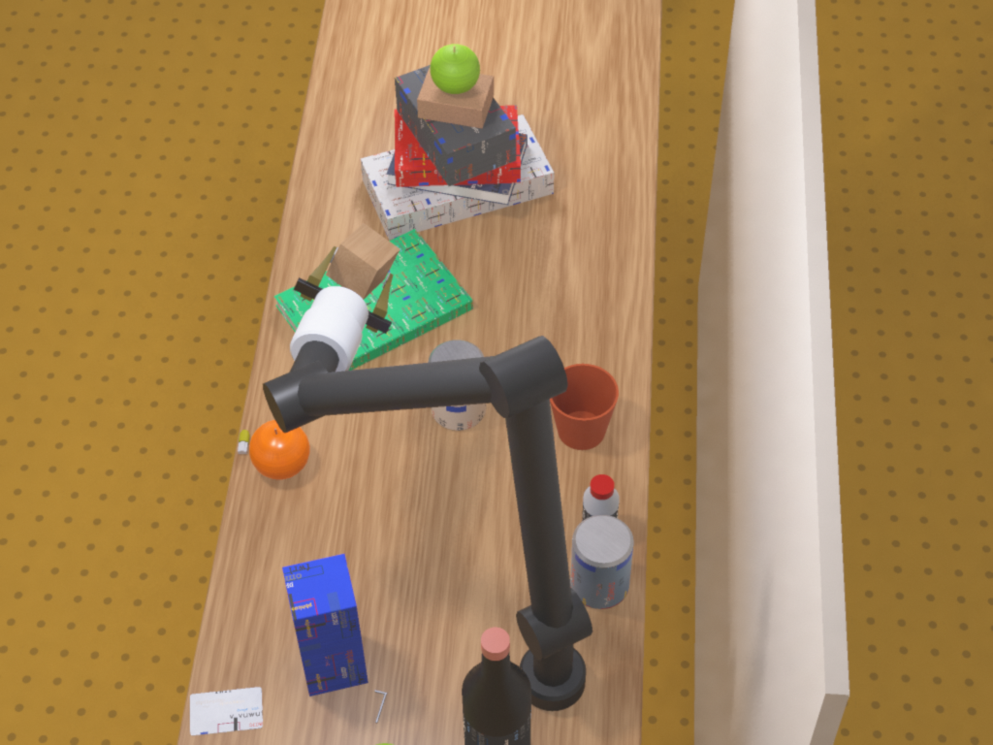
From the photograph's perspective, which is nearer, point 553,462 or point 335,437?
point 553,462

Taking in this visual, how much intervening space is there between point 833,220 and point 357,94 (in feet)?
4.401

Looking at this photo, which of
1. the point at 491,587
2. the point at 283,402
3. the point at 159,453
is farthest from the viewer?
the point at 159,453

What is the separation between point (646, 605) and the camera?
3131mm

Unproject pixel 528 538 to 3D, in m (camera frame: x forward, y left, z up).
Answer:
(1.861, -0.034, -0.177)

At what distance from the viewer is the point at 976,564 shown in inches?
125.01

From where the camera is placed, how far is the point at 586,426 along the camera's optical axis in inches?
88.46

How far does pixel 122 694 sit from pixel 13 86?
1.573m

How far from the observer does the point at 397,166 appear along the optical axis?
8.141 ft

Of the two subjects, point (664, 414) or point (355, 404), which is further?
point (664, 414)

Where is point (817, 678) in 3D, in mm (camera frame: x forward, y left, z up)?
(1509, -278, -265)

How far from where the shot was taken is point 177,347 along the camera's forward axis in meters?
3.493

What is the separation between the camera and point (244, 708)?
6.859 ft

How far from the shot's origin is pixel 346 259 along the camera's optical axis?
6.871 feet

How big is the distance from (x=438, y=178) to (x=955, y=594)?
1.305 metres

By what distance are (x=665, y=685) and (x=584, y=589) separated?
961mm

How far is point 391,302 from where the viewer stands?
95.96 inches

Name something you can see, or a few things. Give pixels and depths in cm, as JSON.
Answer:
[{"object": "can", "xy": [601, 561], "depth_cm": 208.1}, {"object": "cup", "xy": [585, 405], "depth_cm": 233.6}]
